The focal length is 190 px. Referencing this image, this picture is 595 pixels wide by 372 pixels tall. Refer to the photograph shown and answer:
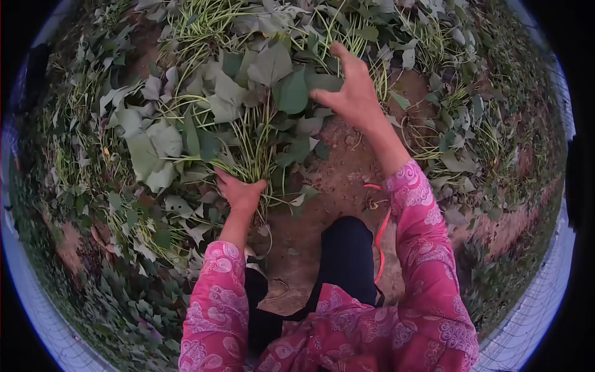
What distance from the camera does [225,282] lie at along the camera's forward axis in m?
0.247

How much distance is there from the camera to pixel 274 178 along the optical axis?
0.450 m

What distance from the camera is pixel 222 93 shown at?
0.313 metres

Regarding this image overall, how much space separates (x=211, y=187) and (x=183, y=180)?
8.8 cm

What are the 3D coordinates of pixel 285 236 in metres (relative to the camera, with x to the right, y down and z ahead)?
(-0.016, 0.171, 0.615)

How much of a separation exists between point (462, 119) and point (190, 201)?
0.916 meters

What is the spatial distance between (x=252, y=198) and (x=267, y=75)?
23.7cm

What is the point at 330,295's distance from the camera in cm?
40.5

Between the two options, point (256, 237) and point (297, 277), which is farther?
point (297, 277)

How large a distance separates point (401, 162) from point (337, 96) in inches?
5.36

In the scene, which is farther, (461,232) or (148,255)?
(461,232)

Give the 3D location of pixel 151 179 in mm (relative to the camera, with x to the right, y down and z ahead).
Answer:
(-317, -11, 349)

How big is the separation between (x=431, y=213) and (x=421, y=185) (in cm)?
4.8

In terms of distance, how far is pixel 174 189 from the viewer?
458 millimetres

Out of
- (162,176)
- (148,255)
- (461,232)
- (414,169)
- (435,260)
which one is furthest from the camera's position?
(461,232)

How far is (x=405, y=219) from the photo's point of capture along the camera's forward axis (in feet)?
0.820

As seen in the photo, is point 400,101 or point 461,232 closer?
point 400,101

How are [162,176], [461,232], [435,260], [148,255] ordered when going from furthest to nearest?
[461,232]
[148,255]
[162,176]
[435,260]

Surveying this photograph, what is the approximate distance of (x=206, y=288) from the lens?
22.4 cm

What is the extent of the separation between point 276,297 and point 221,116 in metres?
0.693

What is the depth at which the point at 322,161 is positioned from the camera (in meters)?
0.501

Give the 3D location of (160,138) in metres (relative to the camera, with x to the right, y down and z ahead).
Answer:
(-0.273, -0.096, 0.322)

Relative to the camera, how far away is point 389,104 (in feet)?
1.490
